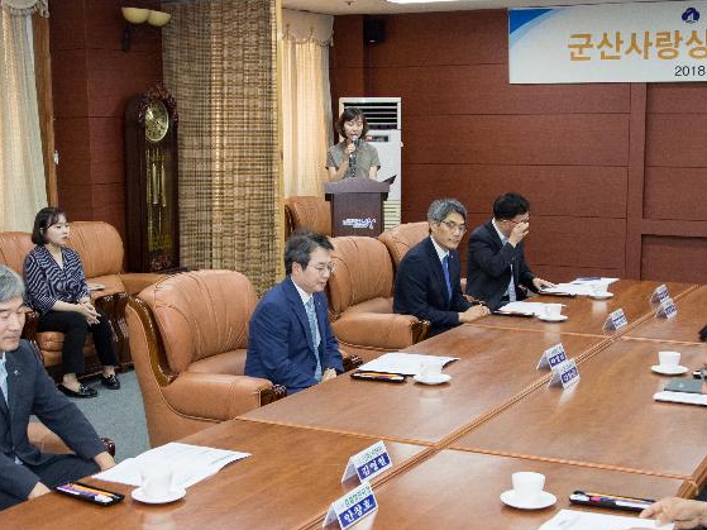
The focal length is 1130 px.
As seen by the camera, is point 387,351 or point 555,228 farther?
point 555,228

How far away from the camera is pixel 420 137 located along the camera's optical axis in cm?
1118

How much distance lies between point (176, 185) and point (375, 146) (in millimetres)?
2525

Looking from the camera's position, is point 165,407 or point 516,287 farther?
point 516,287

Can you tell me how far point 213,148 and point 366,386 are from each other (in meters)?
5.33

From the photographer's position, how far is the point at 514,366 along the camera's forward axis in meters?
4.34

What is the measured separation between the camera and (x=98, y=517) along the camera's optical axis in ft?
8.59

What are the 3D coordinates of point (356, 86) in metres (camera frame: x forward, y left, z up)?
(11.29, -0.02, 1.73)

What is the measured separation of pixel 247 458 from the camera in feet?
10.1

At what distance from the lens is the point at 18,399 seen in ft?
11.1

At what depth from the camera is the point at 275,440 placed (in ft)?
10.8

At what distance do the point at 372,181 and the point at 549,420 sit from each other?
20.6 ft

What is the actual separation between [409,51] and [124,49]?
335 centimetres

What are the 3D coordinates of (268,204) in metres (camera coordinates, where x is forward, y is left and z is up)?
(8.95, 0.67, 0.47)

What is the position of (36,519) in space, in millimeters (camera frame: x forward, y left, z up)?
(2609, 746, -596)

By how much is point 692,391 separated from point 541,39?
283 inches

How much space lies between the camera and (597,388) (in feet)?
13.0

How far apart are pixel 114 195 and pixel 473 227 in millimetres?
3730

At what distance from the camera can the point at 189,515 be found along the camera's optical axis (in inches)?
103

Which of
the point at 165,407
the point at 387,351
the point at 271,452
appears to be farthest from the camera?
the point at 387,351

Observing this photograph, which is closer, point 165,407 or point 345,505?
point 345,505

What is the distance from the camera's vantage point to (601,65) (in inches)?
406

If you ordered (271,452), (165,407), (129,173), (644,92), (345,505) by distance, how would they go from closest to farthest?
(345,505)
(271,452)
(165,407)
(129,173)
(644,92)
